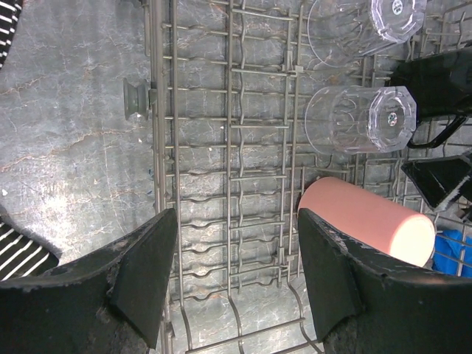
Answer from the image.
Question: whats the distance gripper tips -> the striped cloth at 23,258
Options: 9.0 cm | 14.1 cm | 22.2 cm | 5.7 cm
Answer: 22.2 cm

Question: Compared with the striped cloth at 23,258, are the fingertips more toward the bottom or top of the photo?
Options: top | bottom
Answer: top

